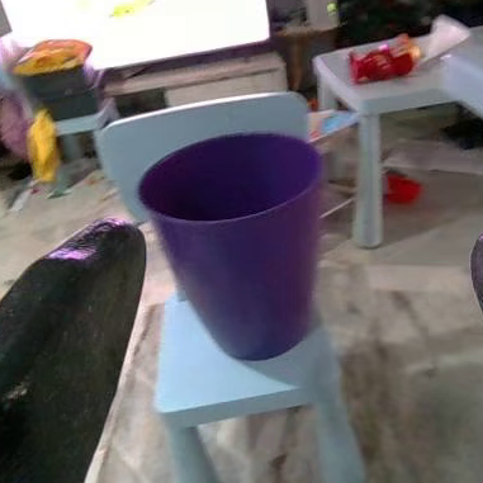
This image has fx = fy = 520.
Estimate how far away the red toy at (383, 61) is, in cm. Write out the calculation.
True span ≈ 18.9 cm
Edge pixels: (350, 72), (420, 50)
Span in pixels = √((420 - 350)² + (72 - 50)²) = 73 px
Distance = focal length × true span / span in pixels = 520 × 18.9 / 73 = 134.6 cm
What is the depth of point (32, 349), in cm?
6.2
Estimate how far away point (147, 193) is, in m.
0.773
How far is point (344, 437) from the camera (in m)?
0.838
